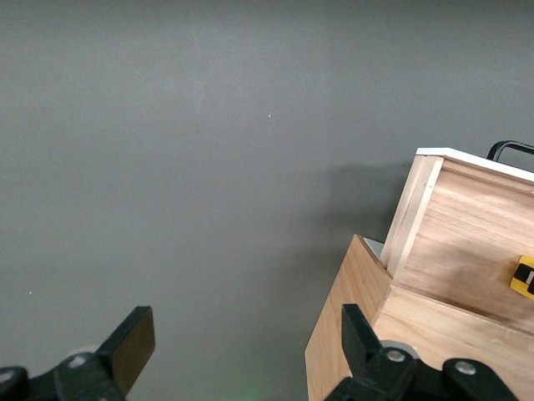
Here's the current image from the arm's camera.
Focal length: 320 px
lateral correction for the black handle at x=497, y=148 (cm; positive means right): 28.6
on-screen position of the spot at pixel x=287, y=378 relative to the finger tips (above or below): below
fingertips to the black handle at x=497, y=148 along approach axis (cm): 23.5
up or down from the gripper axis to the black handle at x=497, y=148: up
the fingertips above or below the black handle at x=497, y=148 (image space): below
